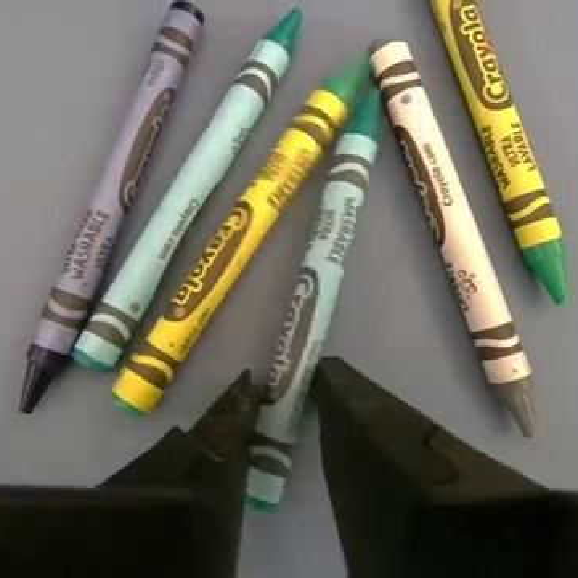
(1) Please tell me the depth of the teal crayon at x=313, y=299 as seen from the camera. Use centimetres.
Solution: 10.4 cm
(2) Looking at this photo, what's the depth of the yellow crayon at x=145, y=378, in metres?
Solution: 0.101 m
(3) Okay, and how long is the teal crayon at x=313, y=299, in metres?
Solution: 0.092 m
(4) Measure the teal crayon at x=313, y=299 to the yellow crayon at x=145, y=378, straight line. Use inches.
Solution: 1.4 in
